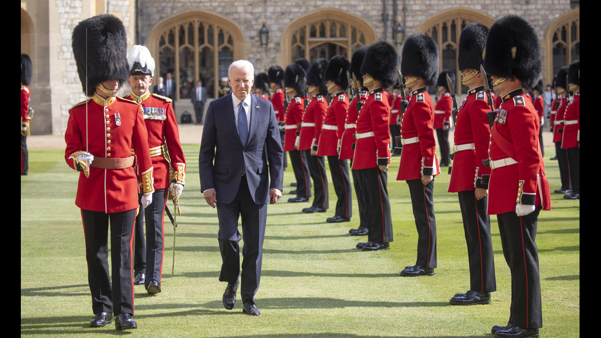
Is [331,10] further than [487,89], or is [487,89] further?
[331,10]

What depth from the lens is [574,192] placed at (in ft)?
64.0

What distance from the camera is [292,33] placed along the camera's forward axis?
46.5 meters

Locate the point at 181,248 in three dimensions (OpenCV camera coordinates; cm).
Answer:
(-105, 70, 1311)

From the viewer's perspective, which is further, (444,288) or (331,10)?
(331,10)

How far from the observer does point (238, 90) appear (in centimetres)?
898

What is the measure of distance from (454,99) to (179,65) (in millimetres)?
36822

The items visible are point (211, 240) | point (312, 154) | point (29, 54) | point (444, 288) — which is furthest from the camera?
point (29, 54)

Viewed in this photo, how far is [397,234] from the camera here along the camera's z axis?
1455cm

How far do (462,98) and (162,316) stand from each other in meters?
39.0

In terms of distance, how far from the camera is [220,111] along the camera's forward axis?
906cm

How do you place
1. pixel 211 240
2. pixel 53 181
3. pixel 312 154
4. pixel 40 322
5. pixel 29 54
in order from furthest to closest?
1. pixel 29 54
2. pixel 53 181
3. pixel 312 154
4. pixel 211 240
5. pixel 40 322

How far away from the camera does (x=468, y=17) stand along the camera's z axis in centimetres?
4681

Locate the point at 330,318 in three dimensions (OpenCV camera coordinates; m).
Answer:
(0.17, 0.87, 8.76)

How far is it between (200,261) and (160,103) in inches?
87.9

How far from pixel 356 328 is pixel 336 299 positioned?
1331 mm

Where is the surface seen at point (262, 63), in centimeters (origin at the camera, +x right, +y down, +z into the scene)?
(-118, -326, 4619)

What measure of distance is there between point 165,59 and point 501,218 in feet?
128

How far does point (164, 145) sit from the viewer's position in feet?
33.9

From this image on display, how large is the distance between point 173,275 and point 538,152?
3.97 meters

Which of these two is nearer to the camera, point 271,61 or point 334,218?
point 334,218

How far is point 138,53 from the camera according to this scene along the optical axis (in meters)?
10.3

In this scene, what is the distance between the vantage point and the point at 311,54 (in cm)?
4725
